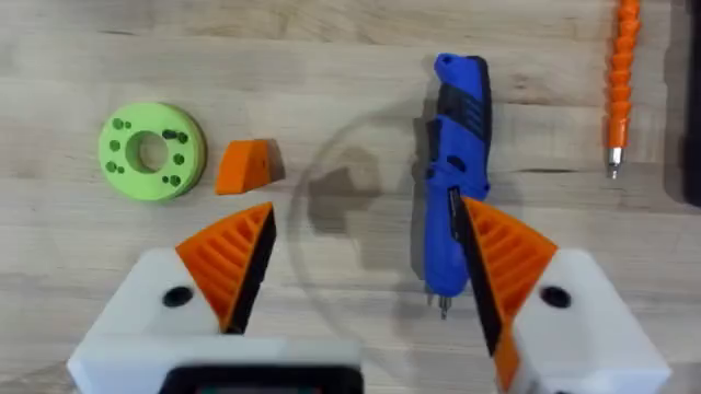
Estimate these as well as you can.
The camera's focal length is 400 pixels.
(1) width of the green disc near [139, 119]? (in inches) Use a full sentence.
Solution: A gripper closing on the green disc near [139, 119] needs an opening of about 3.6 inches.
